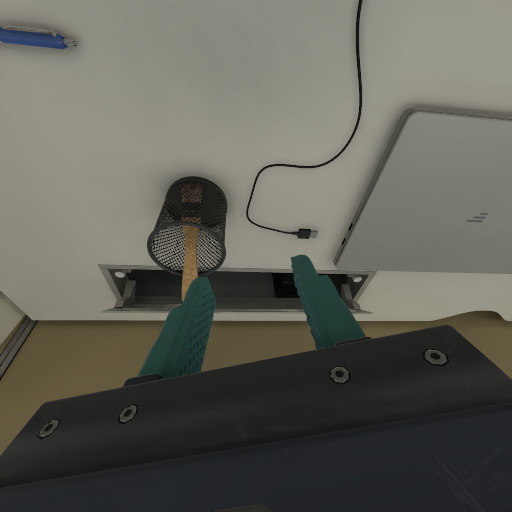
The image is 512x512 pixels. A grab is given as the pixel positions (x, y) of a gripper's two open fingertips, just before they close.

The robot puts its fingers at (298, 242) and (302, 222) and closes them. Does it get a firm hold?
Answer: Yes

